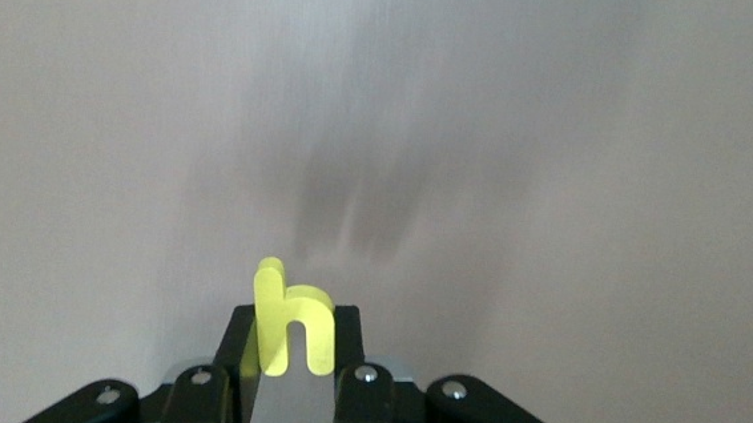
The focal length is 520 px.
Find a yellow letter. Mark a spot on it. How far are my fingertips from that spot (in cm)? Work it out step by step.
Where the fingertips would meet: pixel (296, 331), depth ≈ 16.4 cm
Yellow letter: pixel (302, 302), depth ≈ 14.3 cm
Ahead = object depth - fingertip depth = 14.3 - 16.4 = -2.1 cm
Right of the fingertips ≈ 0.3 cm
Down from the fingertips ≈ -1.6 cm
Distance = sqrt(ahead^2 + right^2 + down^2) = sqrt((-2.1)^2 + 0.3^2 + (-1.6)^2) = 2.7 cm
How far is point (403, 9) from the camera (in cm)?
19.2
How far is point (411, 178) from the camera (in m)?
0.195
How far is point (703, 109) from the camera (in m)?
0.192
